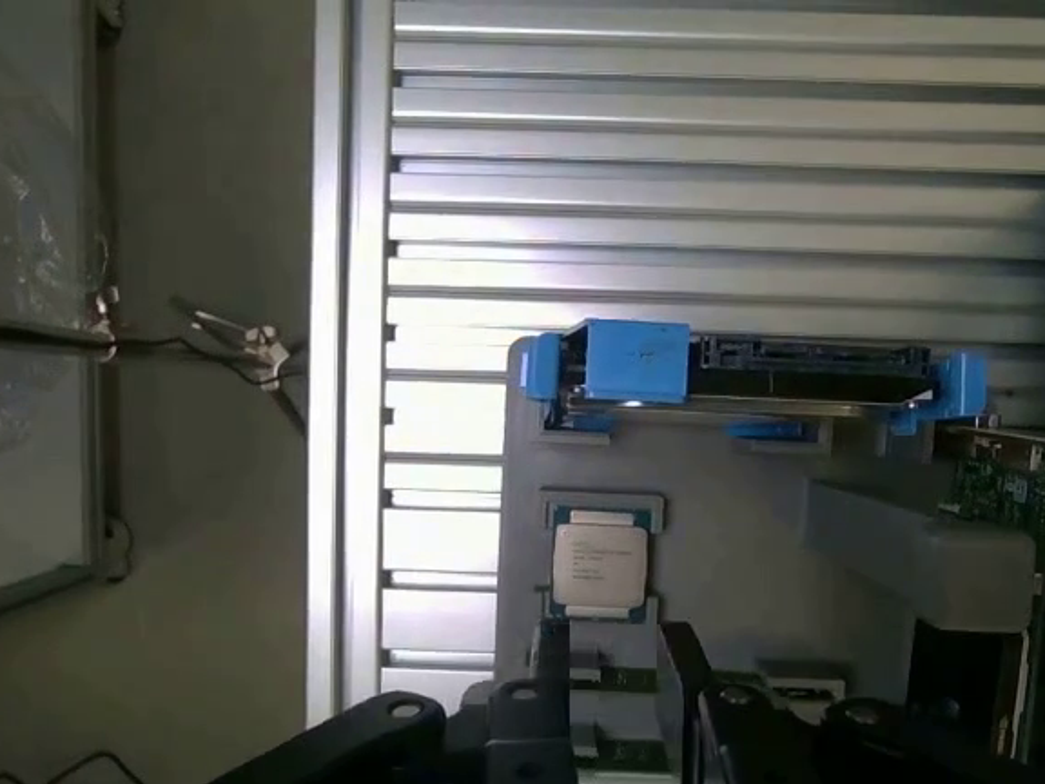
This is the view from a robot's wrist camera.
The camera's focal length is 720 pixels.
If the robot finishes with the green card seen at 998,490 and moves on to the blue bracket, is its sideways motion in the image to the left or right?
Answer: Left
A rope from the camera is just long enough to reach the green card seen at 998,490. Would it reach the blue bracket too?
Answer: Yes
Pushing the green card seen at 998,490 away from the cpu: right or left, camera view?
Answer: Right
If a point cloud filter discards everything nearer than a cutoff distance, which of the blue bracket or the cpu could survive while the other is cut?
Answer: The cpu
If the photo is rotated 90 degrees clockwise, which ends up farther left: the blue bracket or the cpu?
Answer: The cpu
